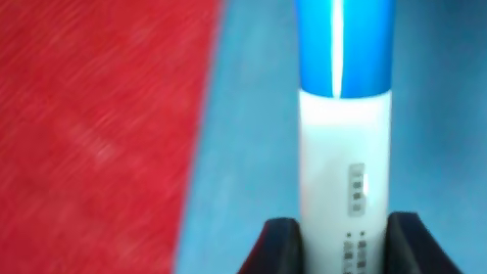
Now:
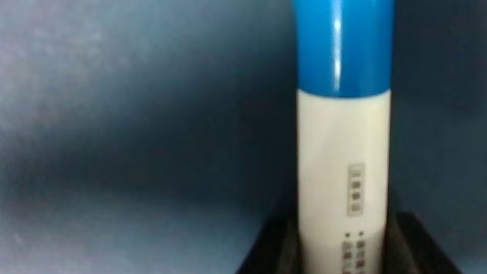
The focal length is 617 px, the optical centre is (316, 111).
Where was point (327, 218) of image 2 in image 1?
moved
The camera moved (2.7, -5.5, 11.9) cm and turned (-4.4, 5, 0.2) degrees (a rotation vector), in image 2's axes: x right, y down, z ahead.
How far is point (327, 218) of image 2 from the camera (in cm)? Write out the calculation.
Same point in image 1: it moved, so can't triangulate
Estimated depth ~ 10.1 cm
